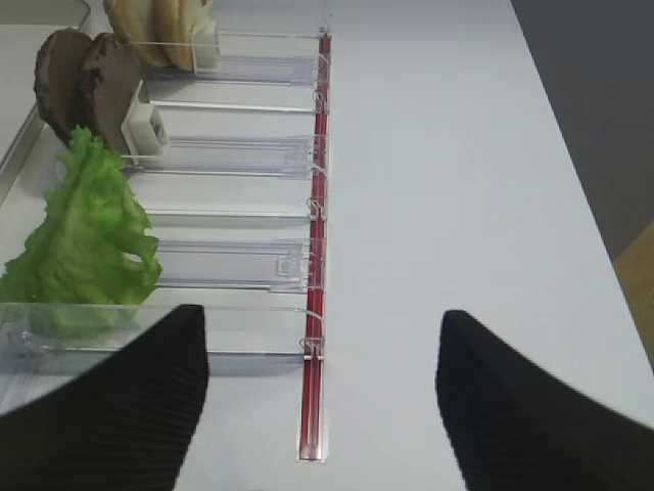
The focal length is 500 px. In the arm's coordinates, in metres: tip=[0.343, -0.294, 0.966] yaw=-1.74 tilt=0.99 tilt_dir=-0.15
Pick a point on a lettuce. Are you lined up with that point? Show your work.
Lettuce: at (87, 241)
Spot straight below the gripper: (336, 468)
Offset right in the picture ≈ -0.130 m
Offset up in the picture ≈ 0.098 m
Picture right, in the arm's axes = (cos(yaw), sin(yaw)) = (cos(-1.74), sin(-1.74)) = (-0.168, -0.986)
Picture up, in the arm's axes = (-sin(yaw), cos(yaw)) = (0.986, -0.168)
Move = offset right * picture right + offset up * picture up = -0.130 * (-0.168, -0.986) + 0.098 * (0.986, -0.168) = (0.118, 0.112) m
Target = tip + move = (0.343, -0.294) + (0.118, 0.112) = (0.461, -0.182) m
Length of the move = sqrt(0.118^2 + 0.112^2) = 0.163 m
Lined up (within 0.02 m)? 0.163 >= 0.02, so no
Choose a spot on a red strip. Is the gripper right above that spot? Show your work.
Red strip: at (312, 307)
Spot straight below the gripper: (336, 468)
Offset right in the picture ≈ -0.015 m
Offset up in the picture ≈ 0.092 m
Picture right, in the arm's axes = (cos(yaw), sin(yaw)) = (cos(-1.74), sin(-1.74)) = (-0.168, -0.986)
Picture up, in the arm's axes = (-sin(yaw), cos(yaw)) = (0.986, -0.168)
Move = offset right * picture right + offset up * picture up = -0.015 * (-0.168, -0.986) + 0.092 * (0.986, -0.168) = (0.093, -0.001) m
Target = tip + move = (0.343, -0.294) + (0.093, -0.001) = (0.436, -0.295) m
Length of the move = sqrt(0.093^2 + (-0.001)^2) = 0.093 m
Lined up (within 0.02 m)? 0.093 >= 0.02, so no
